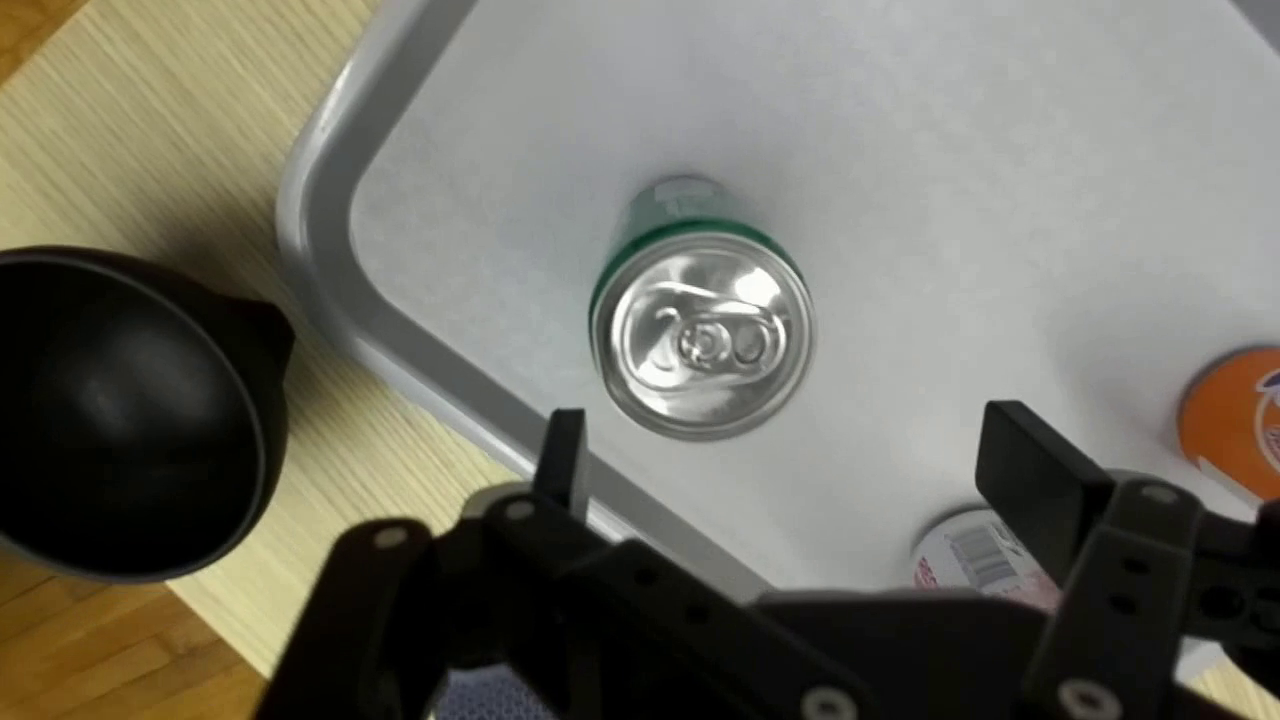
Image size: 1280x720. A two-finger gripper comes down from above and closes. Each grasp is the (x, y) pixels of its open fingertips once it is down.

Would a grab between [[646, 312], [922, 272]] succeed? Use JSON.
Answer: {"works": false, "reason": "finger_hits_object"}

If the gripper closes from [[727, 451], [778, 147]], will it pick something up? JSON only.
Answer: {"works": true}

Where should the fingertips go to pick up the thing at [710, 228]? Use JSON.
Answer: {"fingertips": [[566, 318], [839, 293]]}

